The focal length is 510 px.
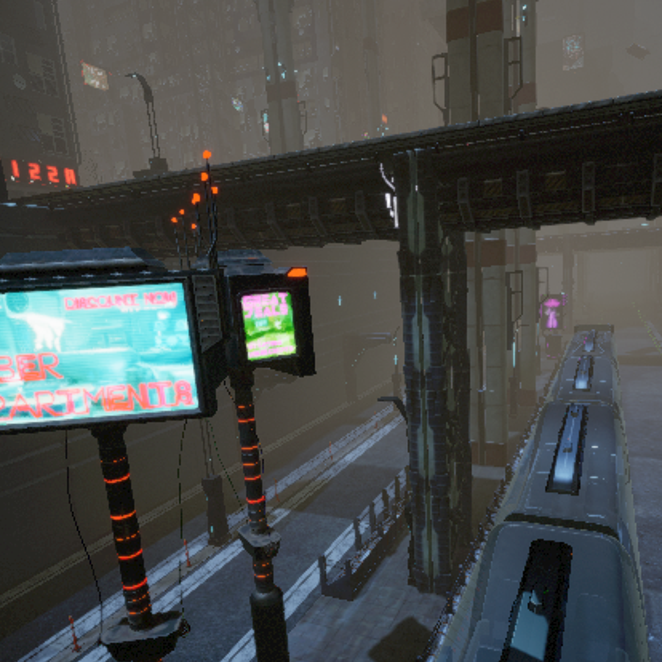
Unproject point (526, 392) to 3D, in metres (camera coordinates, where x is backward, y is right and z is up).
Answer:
(-31.34, 12.60, -3.99)

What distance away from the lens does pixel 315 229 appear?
1414 cm

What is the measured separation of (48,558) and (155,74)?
63.5 m

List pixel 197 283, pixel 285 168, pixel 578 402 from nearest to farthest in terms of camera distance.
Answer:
pixel 197 283, pixel 285 168, pixel 578 402

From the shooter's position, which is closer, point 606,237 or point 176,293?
point 176,293

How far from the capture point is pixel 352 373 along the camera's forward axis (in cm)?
3649

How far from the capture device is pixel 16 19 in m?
28.3

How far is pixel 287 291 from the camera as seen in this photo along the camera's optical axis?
714cm

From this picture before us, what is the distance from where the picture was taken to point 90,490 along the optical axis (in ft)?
64.0

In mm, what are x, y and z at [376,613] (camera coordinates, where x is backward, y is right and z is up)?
(-13453, 1281, -7787)

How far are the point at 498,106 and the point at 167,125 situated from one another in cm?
5630

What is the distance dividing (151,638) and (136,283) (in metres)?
4.29

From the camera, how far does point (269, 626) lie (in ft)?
27.7

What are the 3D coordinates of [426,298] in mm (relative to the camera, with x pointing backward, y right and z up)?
(-12962, 2479, 796)

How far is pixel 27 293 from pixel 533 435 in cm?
2274

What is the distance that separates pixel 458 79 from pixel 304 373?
18.5 m

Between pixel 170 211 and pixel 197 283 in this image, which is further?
pixel 170 211

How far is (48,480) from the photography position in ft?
59.0

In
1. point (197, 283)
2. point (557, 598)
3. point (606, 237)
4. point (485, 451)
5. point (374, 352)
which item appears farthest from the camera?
point (606, 237)

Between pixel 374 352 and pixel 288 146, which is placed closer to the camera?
pixel 288 146

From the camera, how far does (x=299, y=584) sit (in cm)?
1523

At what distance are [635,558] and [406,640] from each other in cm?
946

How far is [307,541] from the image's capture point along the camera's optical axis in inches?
698
